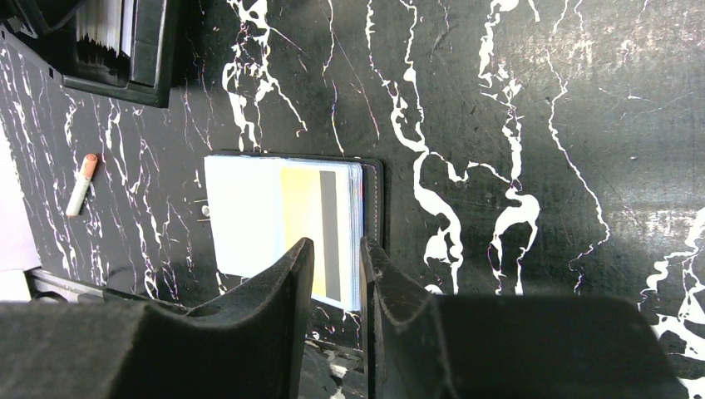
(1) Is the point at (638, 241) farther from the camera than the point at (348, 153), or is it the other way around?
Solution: point at (348, 153)
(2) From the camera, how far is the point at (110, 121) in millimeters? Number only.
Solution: 385
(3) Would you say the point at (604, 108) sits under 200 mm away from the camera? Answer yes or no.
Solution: Yes.
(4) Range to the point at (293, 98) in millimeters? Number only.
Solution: 241
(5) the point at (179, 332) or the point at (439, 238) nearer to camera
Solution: point at (179, 332)
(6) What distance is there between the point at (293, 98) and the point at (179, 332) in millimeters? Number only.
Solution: 217
